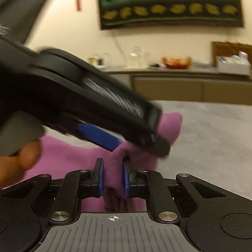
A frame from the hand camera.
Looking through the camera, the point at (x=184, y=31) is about 1.49m away.
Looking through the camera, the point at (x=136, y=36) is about 1.65m away.
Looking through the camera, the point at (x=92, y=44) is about 1.81m away.
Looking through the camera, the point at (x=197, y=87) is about 1.32m away.
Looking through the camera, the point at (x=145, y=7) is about 1.41m away.
